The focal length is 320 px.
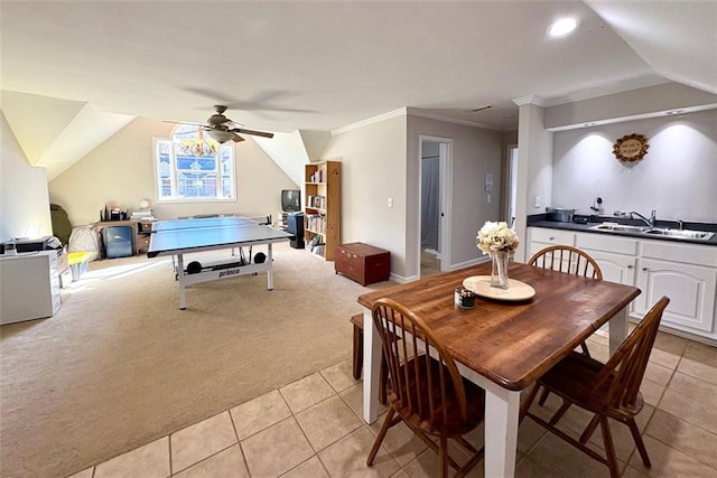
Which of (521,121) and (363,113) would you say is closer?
(521,121)

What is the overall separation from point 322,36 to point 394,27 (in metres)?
0.48

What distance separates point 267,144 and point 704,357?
699cm

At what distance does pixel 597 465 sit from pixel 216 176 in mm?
7451

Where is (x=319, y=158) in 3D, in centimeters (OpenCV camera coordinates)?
(-72, -150, 596)

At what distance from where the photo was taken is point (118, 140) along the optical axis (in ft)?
19.9

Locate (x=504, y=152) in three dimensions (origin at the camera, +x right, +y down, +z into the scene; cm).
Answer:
(240, -142, 526)

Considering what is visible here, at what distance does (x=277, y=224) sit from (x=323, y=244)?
7.87 ft

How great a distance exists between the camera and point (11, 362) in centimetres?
243

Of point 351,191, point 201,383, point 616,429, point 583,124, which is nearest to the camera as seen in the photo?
point 616,429

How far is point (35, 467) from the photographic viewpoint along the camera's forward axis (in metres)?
1.54

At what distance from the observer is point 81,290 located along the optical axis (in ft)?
13.1

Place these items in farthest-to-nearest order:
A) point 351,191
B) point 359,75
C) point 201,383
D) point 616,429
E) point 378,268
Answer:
1. point 351,191
2. point 378,268
3. point 359,75
4. point 201,383
5. point 616,429

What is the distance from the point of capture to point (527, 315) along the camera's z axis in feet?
4.79

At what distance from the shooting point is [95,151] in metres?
5.88

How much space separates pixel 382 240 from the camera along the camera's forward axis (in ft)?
15.2

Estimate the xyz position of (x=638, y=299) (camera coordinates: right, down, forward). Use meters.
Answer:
(2.51, 0.54, 2.88)

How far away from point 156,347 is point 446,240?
3791 millimetres

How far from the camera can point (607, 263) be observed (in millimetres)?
2984

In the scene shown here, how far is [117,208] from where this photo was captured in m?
6.10

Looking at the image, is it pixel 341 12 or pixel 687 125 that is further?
pixel 687 125

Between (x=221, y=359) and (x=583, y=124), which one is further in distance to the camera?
(x=583, y=124)

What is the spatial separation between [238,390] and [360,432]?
886 mm
